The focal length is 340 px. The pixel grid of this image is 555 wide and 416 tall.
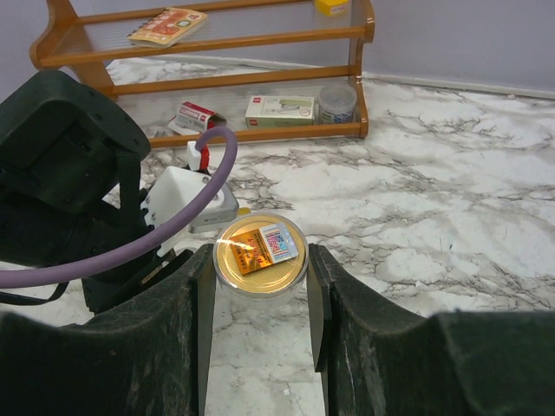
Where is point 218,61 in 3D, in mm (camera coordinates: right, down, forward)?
(-133, -323, 738)

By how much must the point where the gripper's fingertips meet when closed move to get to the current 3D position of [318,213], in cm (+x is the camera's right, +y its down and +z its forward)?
(6.2, -1.3, 32.7)

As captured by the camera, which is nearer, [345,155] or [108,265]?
[108,265]

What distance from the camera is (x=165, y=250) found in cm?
27.0

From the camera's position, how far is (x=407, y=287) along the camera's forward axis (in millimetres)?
400

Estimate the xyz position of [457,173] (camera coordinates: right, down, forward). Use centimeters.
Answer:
(25.9, -5.2, 49.2)

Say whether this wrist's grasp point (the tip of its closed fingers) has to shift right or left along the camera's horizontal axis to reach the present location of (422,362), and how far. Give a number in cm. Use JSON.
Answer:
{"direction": "right", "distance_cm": 2.7}

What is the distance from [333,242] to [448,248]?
0.469ft

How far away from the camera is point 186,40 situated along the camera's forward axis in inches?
19.08

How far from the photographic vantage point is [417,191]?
0.482 metres

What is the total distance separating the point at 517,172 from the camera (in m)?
0.483

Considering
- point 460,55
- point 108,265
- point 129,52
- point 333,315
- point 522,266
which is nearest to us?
point 333,315

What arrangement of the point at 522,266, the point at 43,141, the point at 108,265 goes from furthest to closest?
the point at 522,266 > the point at 43,141 > the point at 108,265

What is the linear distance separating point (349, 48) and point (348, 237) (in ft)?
1.206

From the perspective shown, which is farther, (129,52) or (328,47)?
(328,47)

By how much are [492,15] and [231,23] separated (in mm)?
412

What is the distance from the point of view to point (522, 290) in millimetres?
384

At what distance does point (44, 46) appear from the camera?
502mm

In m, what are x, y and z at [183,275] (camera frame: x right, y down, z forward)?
(-0.030, 0.020, 0.106)

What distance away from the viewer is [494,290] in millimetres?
387

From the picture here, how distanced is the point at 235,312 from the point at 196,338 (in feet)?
1.015

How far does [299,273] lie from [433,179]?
16.62 inches

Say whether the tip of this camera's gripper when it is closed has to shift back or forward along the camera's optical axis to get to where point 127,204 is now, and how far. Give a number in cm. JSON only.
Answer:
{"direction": "forward", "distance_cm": 8.3}

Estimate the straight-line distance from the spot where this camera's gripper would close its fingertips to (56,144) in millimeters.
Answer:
133

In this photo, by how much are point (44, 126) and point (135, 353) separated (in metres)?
0.167

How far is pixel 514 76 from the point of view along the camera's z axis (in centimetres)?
59.5

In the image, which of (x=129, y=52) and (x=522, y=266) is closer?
(x=522, y=266)
